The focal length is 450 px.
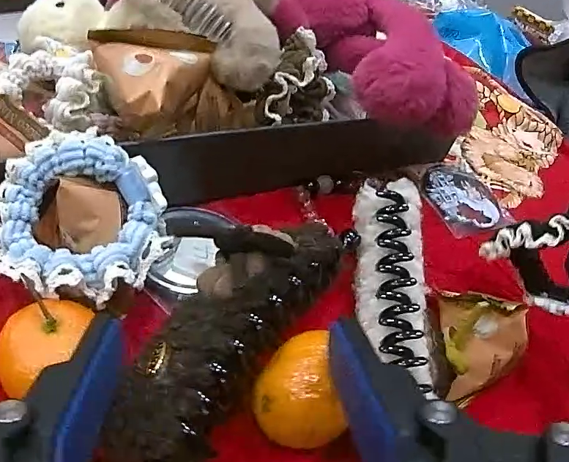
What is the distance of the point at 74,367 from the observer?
3.42 inches

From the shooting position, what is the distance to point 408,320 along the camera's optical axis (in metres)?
0.17

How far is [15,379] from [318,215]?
15.9cm

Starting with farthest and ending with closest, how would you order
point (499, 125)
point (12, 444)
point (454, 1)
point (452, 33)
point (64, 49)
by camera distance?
point (454, 1) > point (452, 33) > point (499, 125) > point (64, 49) > point (12, 444)

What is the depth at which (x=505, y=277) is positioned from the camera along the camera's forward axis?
23.4 cm

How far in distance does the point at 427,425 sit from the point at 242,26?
6.75 inches

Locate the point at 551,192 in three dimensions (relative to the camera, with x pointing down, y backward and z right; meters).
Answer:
(-0.028, -0.331, 0.228)

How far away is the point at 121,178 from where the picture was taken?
15.3cm

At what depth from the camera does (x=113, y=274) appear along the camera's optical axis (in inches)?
5.14

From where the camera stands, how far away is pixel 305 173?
235 millimetres

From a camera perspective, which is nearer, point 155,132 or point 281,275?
point 281,275

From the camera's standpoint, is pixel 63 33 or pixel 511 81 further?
pixel 511 81

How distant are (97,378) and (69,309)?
0.04 m

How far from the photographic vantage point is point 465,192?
0.27 metres

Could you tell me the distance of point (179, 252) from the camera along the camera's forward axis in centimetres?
18.4

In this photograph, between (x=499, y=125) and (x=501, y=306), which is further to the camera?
(x=499, y=125)

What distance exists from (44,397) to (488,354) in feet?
0.51

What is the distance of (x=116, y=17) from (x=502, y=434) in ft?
0.81

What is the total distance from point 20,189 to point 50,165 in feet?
0.04

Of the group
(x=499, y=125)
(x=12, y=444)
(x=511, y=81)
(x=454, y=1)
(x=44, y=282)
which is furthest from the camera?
(x=454, y=1)

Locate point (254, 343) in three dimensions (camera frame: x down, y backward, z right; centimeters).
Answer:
(3.4, -13.3, -0.9)

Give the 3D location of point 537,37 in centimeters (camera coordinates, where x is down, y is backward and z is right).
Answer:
(-23.4, -46.6, 33.1)

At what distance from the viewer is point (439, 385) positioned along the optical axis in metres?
0.15
